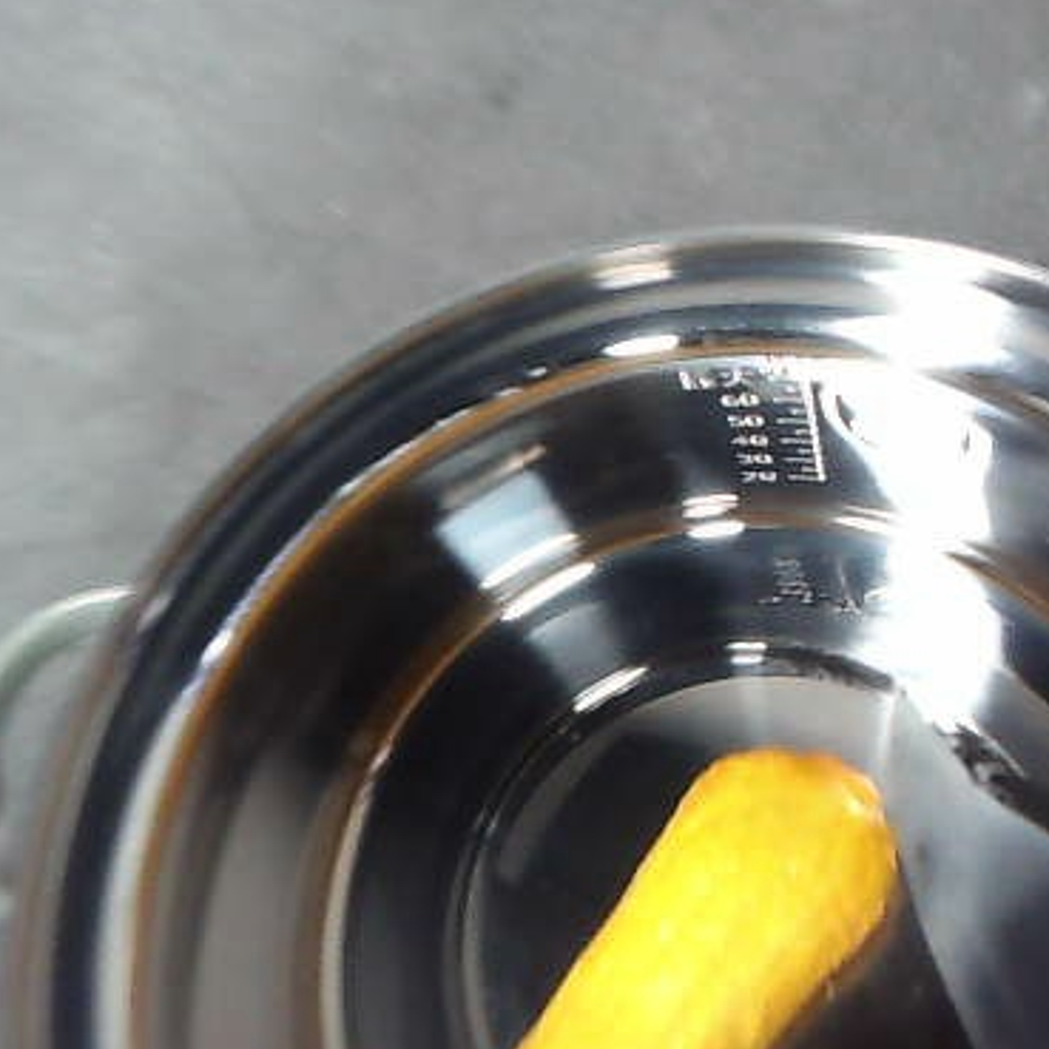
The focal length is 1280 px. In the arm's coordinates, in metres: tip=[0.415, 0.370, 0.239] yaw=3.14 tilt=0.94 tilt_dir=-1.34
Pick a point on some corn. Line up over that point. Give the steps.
Corn: at (729, 953)
Where the gripper would land: (650, 977)
Offset right in the picture ≈ 0.015 m
Offset up in the picture ≈ 0.003 m
Picture right, in the arm's axes = (cos(yaw), sin(yaw)) = (cos(3.14), sin(3.14)) = (-1.000, 0.002)
Picture up, in the arm's axes = (-sin(yaw), cos(yaw)) = (-0.002, -1.000)
Move = offset right · picture right + offset up · picture up = 0.015 · (-1.000, 0.002) + 0.003 · (-0.002, -1.000) = (-0.015, -0.003) m
New position = tip + move = (0.415, 0.370) + (-0.015, -0.003) = (0.400, 0.367) m
Length of the move = √((-0.015)² + (-0.003)²) = 0.015 m
Already lined up (within 0.02 m)? 0.015 < 0.02, so yes
